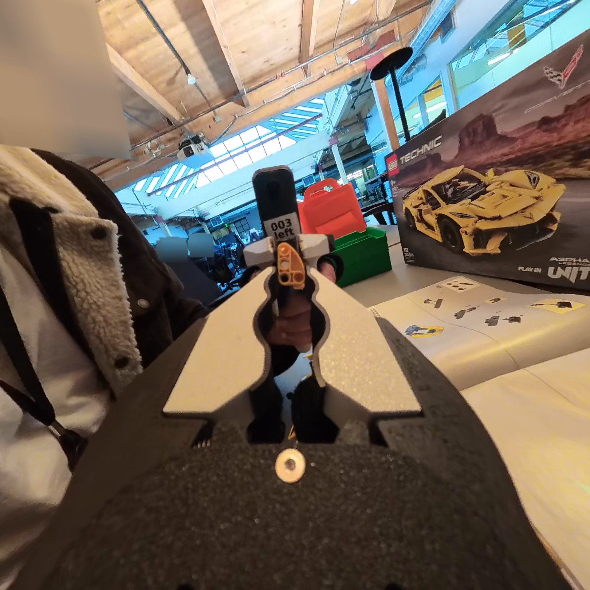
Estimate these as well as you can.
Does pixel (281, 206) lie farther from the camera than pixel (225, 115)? no
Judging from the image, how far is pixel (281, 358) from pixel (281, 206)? Somewhere around 0.178 m.
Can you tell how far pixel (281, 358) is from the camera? Roughly 0.301 m from the viewpoint.
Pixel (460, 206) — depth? Maybe 0.419 m.
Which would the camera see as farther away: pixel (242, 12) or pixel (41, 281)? Farther: pixel (242, 12)
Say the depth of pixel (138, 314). Pixel (138, 314) sits about 0.331 m away.
